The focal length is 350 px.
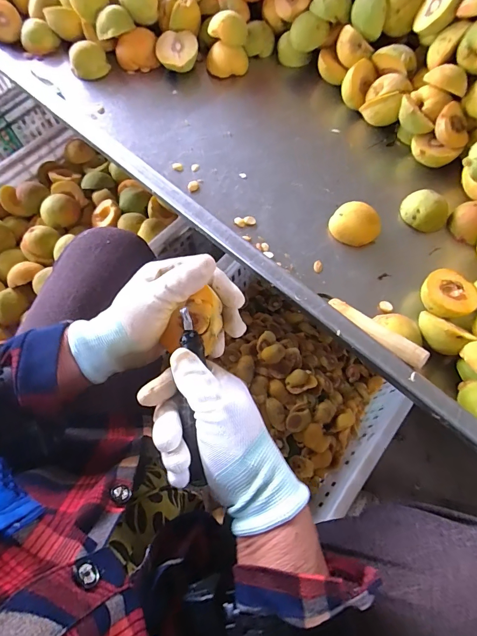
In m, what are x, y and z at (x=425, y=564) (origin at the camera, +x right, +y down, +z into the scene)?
(0.137, 0.180, 0.257)

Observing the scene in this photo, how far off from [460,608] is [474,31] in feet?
1.91

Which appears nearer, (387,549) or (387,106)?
(387,549)

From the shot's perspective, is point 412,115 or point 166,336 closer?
point 166,336

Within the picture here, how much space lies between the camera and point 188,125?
530 mm

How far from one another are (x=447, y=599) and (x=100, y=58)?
0.77 meters

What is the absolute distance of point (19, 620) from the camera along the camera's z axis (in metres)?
0.15

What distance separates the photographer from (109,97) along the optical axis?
0.56 m

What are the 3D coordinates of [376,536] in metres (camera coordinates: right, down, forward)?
(0.116, 0.184, 0.296)

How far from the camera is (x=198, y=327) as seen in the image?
0.977 ft

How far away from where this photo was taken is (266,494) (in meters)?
0.24

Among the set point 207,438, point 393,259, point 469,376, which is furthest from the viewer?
point 393,259

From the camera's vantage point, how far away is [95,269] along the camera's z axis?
41.4 cm

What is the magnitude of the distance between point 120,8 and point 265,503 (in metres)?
0.70

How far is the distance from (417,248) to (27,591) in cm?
48.8

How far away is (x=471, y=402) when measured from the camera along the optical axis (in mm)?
335

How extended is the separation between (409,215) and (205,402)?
37.3 cm

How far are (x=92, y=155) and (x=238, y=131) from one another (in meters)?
0.34

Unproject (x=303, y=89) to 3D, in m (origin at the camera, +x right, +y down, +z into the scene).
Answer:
(0.106, -0.373, 0.573)

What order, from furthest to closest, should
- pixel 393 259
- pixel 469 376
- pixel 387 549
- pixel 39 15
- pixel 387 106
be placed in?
pixel 39 15
pixel 387 106
pixel 393 259
pixel 469 376
pixel 387 549

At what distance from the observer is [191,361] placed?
0.27 meters

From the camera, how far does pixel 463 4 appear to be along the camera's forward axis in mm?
421

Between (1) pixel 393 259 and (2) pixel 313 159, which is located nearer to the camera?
(1) pixel 393 259
